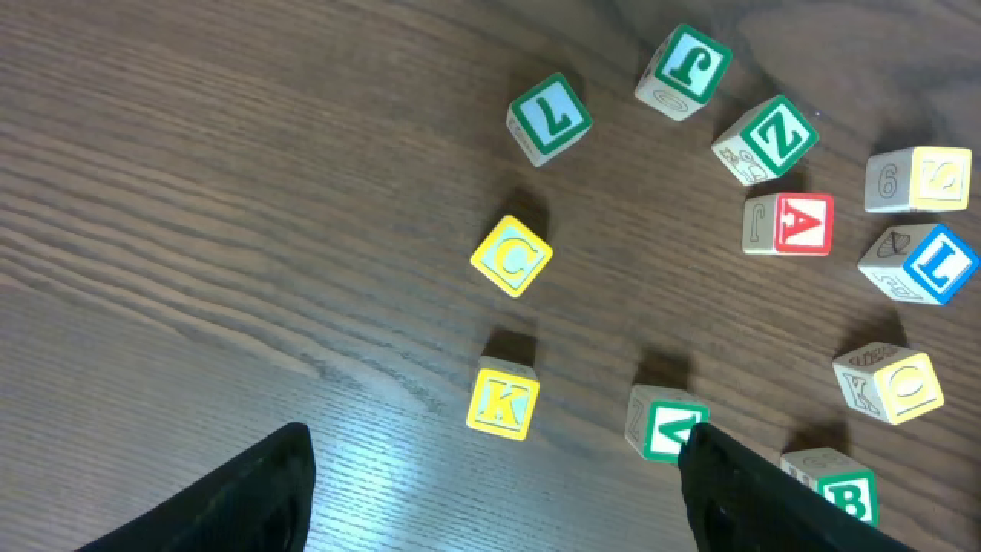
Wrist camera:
- If sunlight bounced off a mirror at the block at [917, 262] and landed on the yellow cube at [512, 255], which way in the frame would the reflected light travel, right or left?
A) left B) right
- A) left
- If the yellow cube at [512, 255] slid into the block at [917, 262], which way would the block at [917, 262] get knocked from the camera's view, right or left?
A) right B) left
- A) right
